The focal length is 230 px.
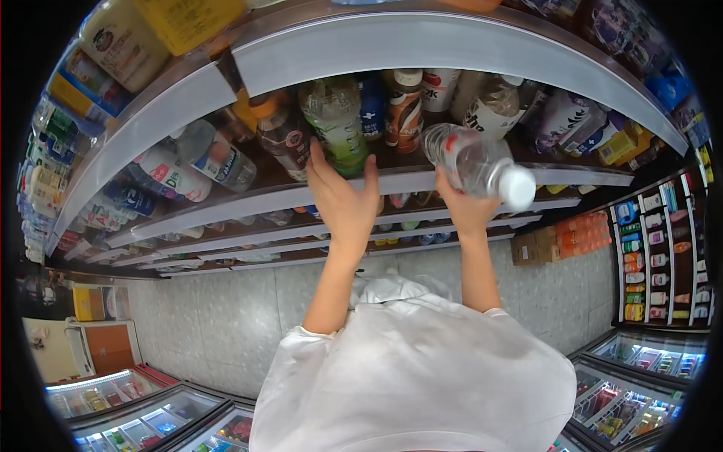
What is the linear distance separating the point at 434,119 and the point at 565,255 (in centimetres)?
107.4

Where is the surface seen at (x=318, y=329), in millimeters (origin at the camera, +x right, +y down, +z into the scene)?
(-85, 157, 357)

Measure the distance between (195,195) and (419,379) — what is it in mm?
465

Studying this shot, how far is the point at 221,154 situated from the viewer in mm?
268

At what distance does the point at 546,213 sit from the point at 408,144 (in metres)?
1.046

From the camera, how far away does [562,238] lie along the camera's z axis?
34.70 inches

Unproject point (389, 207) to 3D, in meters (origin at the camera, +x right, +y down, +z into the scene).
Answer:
(0.056, -0.077, 0.665)

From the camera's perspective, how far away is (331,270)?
324 millimetres

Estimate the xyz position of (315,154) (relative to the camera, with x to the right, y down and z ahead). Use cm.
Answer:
(-6.4, -9.4, 25.6)

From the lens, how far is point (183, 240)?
0.727 metres

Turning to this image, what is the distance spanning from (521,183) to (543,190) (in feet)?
2.548

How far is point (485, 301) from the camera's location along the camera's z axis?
338 mm

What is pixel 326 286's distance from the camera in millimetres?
336

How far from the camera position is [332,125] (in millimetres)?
225

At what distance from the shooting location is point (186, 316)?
1.551 metres

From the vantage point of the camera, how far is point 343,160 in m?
0.323

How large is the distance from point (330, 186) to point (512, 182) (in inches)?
7.50
